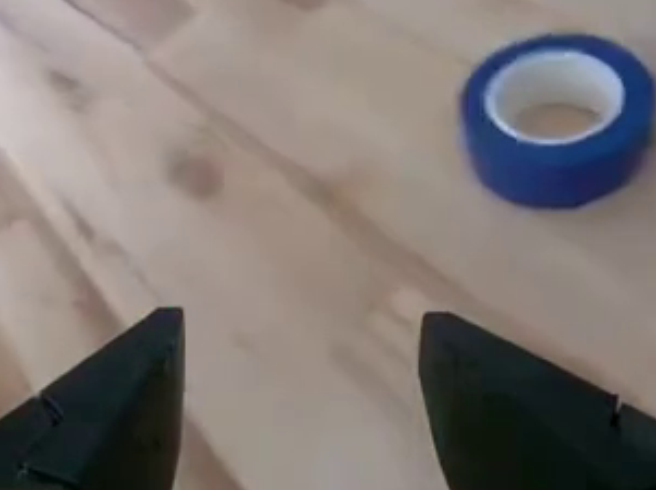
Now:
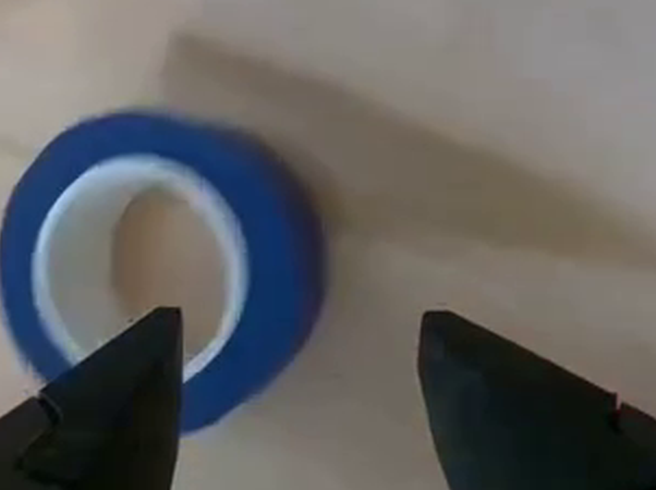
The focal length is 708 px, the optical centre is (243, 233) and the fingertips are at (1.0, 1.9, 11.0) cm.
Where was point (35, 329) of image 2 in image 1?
[479, 115]
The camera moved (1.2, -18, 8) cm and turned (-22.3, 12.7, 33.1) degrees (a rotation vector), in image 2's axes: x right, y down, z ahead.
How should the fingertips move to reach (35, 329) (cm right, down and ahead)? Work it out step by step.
In image 1: (479, 115)
Lens distortion: small
Corrected for the turn = (479, 115) rotated by (22.3, -12.7, -33.1) degrees = (146, -267)
Shift in y = -267 − 329 = -596 px
Pixels from centre = -267 − 233 = -500 px
Depth = (focal length × move down − pixels from centre × move ahead) ÷ shift = (708 × (-18) − (-500) × 8) ÷ (-596) = (-12744 − (-4000)) ÷ (-596) = -8744 ÷ (-596) = 14.7 cm
Right of the camera = (x − centre x) × depth ÷ focal length = (35 − 243) × 14.7 ÷ 708 = -4.3 cm
Down from the camera = (y − centre y) × depth ÷ focal length = (329 − 233) × 14.7 ÷ 708 = 2.0 cm
From the fingertips = (right, down, depth) − fingertips = (-4.3, 2.0, 14.7) − (1.0, 1.9, 11.0) = (-5.3, 0.1, 3.7) cm
Between the fingers? no
